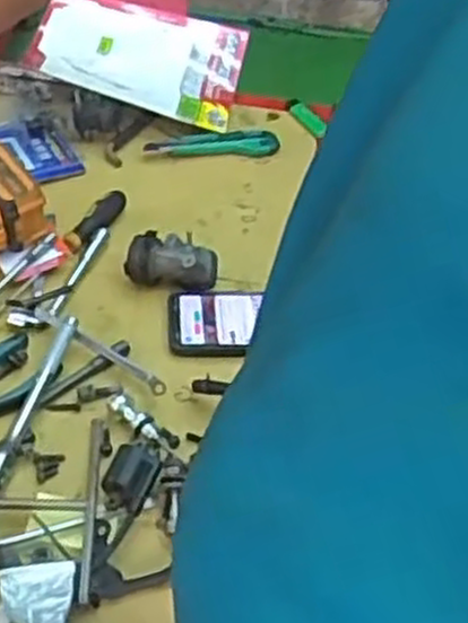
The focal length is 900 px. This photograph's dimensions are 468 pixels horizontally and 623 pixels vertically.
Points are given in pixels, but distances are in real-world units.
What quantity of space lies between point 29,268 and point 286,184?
350 millimetres

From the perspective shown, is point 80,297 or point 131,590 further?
point 80,297

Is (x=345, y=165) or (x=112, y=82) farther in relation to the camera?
(x=112, y=82)

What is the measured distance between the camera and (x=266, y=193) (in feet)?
3.624

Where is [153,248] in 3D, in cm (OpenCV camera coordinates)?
(-8.5, -6.7, 95.1)

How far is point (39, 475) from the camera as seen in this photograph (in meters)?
0.801

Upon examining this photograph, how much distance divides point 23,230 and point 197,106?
0.340 meters

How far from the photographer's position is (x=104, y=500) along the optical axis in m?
0.782

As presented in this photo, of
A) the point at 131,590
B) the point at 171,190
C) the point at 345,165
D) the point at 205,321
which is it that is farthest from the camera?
the point at 171,190

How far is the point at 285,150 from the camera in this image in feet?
3.807

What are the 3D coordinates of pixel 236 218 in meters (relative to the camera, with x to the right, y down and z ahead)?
(0.003, -0.110, 1.062)

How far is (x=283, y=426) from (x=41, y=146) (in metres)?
0.850

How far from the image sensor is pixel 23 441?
812mm

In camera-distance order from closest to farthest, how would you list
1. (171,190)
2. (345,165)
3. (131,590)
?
(345,165), (131,590), (171,190)

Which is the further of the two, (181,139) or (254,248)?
(181,139)

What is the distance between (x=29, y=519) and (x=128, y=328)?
0.241 m

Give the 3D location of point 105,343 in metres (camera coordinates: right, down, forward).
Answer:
(-0.131, 0.033, 0.923)

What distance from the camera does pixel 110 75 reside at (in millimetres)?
1148

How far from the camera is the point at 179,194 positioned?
3.580 ft

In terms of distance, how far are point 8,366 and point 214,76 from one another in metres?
0.523

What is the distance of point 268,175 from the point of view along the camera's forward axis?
113.2cm

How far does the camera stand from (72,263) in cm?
97.0
